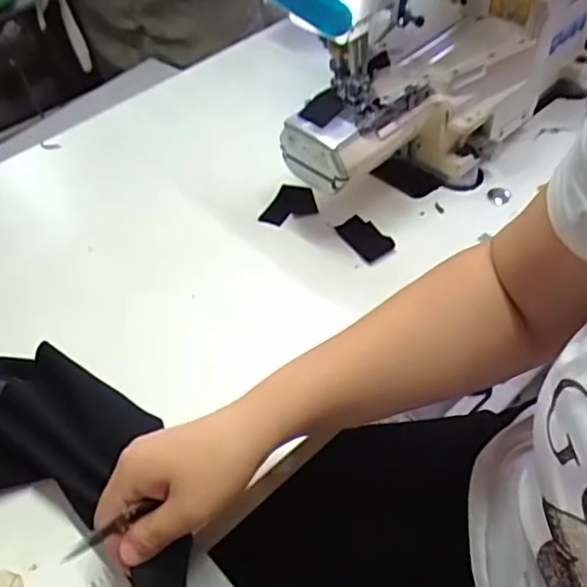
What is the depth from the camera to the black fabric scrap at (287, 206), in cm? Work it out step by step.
Opposite edges: (257, 218), (315, 199)
True size across the view ~ 6.4 cm
Size in the image = sqrt((315 - 257)**2 + (218 - 199)**2) = 61 px
Focal length ~ 600 px
Depth = focal length * true size / size in the image = 600 * 6.4 / 61 = 63.0 cm
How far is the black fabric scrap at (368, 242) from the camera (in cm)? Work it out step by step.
Opposite edges: (347, 219), (384, 256)
True size across the view ~ 5.2 cm
Size in the image = sqrt((384 - 347)**2 + (256 - 219)**2) = 52 px
Depth = focal length * true size / size in the image = 600 * 5.2 / 52 = 60.0 cm
